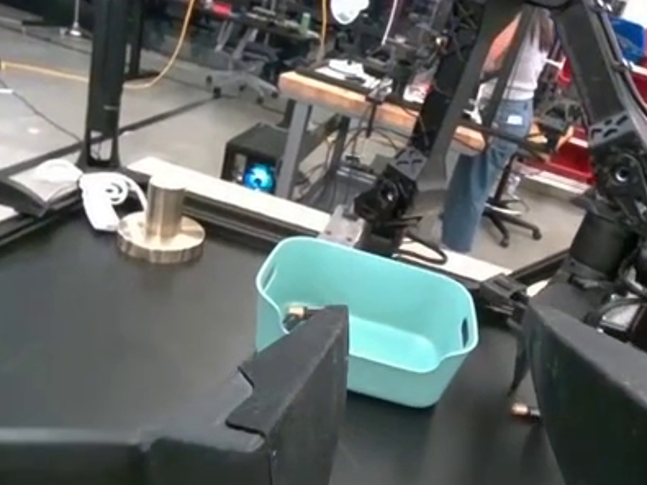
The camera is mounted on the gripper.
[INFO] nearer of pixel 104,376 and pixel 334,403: pixel 334,403
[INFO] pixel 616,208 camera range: 46 centimetres
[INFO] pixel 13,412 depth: 44 centimetres
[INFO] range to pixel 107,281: 64 centimetres
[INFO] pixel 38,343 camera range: 51 centimetres
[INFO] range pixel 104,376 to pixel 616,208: 49 centimetres
